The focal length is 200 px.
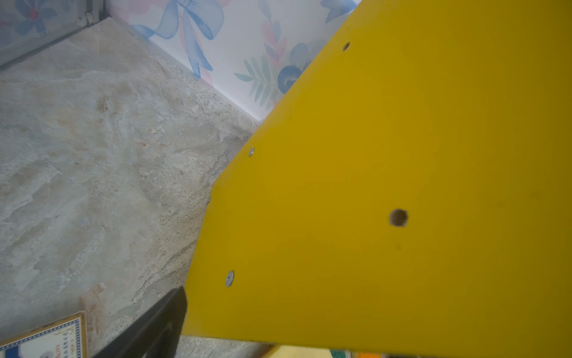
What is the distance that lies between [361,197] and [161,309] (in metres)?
0.090

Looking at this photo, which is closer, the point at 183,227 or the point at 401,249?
the point at 401,249

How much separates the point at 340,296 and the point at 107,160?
31.7cm

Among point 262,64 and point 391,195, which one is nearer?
point 391,195

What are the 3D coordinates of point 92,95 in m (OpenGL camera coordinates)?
(-0.266, 0.116, -0.282)

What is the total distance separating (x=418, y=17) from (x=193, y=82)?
42.1cm

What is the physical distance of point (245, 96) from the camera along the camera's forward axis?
478mm

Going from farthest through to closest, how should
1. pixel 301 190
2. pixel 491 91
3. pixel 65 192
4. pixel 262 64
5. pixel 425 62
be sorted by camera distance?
pixel 262 64 > pixel 65 192 > pixel 301 190 > pixel 425 62 > pixel 491 91

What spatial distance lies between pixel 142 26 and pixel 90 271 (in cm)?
42.6

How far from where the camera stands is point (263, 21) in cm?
37.2

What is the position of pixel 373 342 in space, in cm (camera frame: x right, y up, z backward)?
(2.9, -4.6, -6.2)

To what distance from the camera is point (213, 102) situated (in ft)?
1.393

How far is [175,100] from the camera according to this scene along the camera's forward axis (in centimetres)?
36.8

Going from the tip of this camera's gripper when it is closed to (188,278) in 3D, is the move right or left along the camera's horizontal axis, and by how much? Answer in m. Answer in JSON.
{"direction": "left", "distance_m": 0.115}

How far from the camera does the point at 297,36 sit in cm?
38.3

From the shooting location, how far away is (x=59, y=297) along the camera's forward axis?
188mm

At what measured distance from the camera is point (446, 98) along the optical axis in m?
0.071

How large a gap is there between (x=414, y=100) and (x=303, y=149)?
0.069 m

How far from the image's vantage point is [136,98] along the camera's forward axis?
1.053 ft

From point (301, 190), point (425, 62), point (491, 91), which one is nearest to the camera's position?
point (491, 91)

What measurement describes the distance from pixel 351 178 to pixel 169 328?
0.096 metres

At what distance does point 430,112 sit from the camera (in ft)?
0.241

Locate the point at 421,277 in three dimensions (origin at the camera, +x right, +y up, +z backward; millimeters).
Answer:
(41, -25, -58)

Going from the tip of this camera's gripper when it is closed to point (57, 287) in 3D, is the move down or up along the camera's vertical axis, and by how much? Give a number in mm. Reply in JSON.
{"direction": "down", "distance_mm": 41}

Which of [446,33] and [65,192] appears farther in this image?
[65,192]

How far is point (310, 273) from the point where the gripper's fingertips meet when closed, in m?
0.019

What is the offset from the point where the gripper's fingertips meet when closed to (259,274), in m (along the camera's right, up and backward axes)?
(-0.013, -0.002, -0.031)
